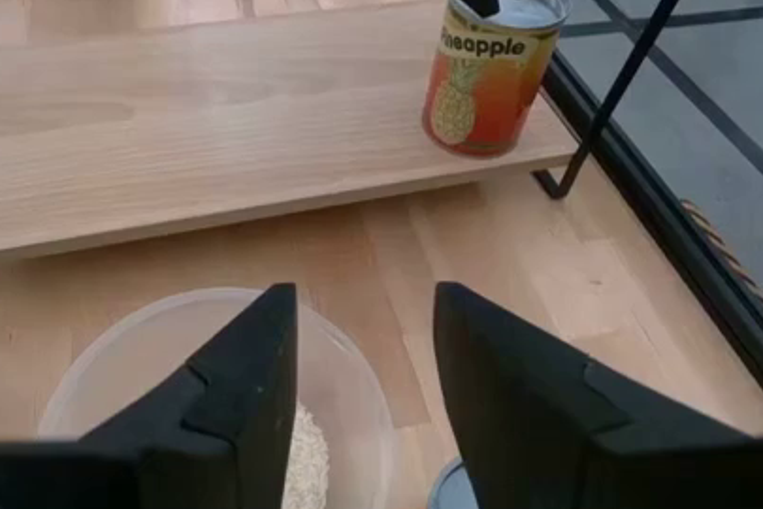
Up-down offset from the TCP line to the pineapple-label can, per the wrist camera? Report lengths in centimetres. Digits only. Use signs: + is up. +1.1
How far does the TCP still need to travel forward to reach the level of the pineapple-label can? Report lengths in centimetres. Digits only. 26.5
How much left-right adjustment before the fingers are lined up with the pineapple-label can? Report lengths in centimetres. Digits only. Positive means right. +8.7
